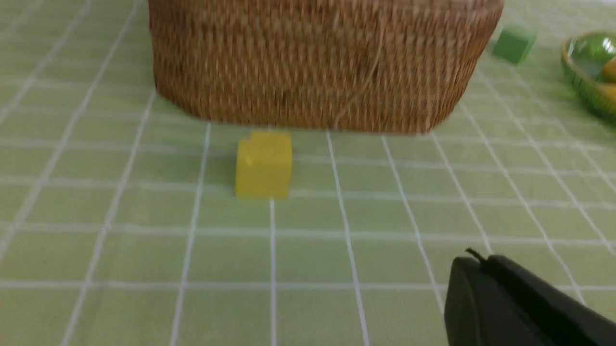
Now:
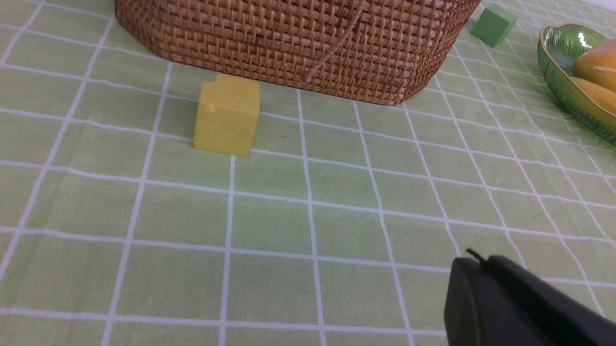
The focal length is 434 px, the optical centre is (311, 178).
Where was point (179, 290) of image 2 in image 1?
[232, 327]
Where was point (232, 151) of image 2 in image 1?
[271, 195]
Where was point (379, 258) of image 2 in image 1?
[420, 281]
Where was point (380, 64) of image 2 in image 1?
[403, 101]
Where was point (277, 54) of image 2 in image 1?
[304, 105]
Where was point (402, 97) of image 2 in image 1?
[429, 126]
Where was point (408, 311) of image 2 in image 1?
hidden
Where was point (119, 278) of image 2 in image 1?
[177, 320]
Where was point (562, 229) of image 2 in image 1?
[612, 236]
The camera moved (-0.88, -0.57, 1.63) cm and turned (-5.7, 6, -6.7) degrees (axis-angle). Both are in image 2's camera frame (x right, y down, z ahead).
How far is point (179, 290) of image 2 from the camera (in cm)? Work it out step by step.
In image 1: (232, 327)
Lens distortion: small
Corrected for the turn = (232, 327) rotated by (5.7, -6, 6.7) degrees = (172, 271)
Parallax in y = 271 - 290 = -19 px
Pixels from centre = 271 - 178 = 93 px
Depth = (focal length · move down - pixels from centre · move ahead) / parallax = (434 · (-0.57) - 93 · 1.63) / (-19) = (-247.38 - 151.59) / (-19) = -398.97 / (-19) = 21.0 cm
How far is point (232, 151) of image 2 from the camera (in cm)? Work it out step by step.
In image 1: (271, 195)
Lens distortion: small
Corrected for the turn = (271, 195) rotated by (5.7, -6, 6.7) degrees = (225, 144)
Parallax in x = 225 - 232 = -7 px, too small to triangulate
Depth by eye ≈ 27.4 cm
